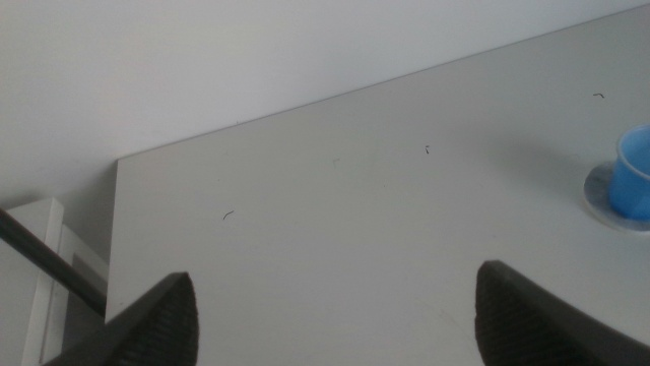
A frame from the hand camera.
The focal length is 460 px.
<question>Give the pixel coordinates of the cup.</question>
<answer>x=634, y=187</answer>
